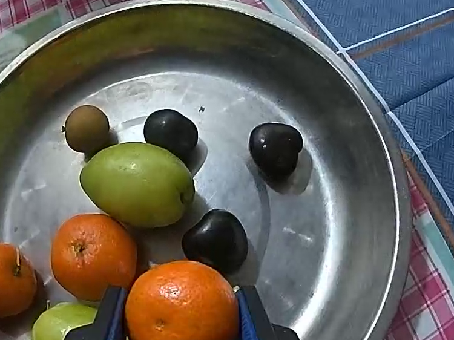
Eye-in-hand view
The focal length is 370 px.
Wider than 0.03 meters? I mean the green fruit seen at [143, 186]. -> yes
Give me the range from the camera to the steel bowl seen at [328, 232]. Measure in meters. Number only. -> 0.165
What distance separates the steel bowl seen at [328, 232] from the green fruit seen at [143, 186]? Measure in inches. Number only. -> 3.5
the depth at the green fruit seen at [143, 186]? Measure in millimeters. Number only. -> 152
